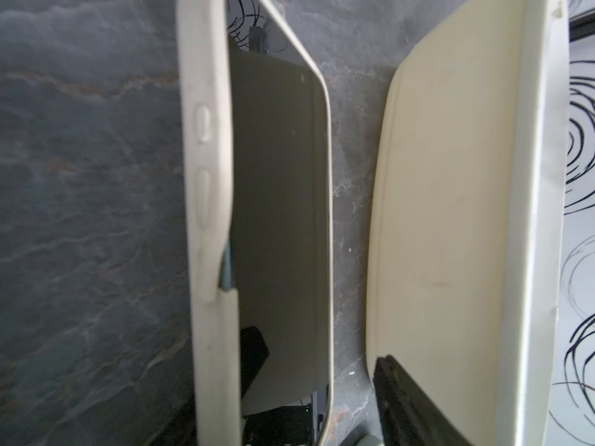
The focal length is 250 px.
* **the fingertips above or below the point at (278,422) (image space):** above
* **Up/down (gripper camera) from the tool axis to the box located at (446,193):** up
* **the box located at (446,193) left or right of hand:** right
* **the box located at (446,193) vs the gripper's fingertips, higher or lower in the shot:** higher
